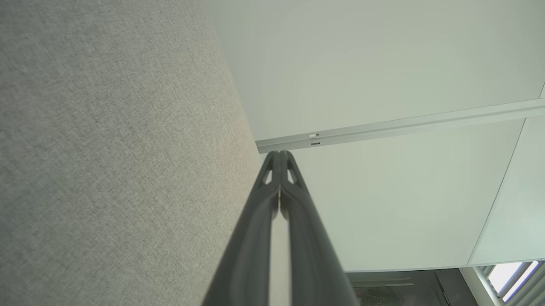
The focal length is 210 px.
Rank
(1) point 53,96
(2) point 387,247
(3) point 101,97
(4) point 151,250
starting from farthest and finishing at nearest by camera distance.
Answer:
(2) point 387,247
(4) point 151,250
(3) point 101,97
(1) point 53,96

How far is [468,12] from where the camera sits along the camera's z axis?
0.52 meters

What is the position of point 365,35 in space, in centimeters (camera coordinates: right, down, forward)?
(26.5, -31.6, 59.0)

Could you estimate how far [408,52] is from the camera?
0.59 metres

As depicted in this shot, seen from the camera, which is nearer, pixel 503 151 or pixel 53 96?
pixel 53 96

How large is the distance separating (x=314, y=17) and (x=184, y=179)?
58.2 cm

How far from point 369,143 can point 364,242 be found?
650 mm

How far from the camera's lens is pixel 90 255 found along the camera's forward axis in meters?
0.12

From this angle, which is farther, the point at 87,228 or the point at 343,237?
the point at 343,237

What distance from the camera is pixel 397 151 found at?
0.78 meters

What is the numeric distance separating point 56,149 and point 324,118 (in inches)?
28.33

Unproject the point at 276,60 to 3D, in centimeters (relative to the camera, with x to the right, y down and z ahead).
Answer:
(1.1, -27.1, 66.1)

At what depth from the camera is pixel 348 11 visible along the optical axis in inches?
22.21

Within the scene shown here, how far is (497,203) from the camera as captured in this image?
32.24 inches

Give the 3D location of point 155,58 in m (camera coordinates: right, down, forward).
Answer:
(-0.116, -0.085, 0.200)

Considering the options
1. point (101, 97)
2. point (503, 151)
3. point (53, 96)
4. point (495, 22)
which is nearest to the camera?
point (53, 96)

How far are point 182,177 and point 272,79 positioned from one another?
55.5 centimetres

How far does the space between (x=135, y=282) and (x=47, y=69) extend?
15.7 centimetres

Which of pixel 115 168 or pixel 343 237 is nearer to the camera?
pixel 115 168

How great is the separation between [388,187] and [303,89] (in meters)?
0.56

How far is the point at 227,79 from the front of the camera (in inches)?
14.69

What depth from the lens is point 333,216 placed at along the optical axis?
1042mm

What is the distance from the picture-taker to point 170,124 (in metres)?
0.21
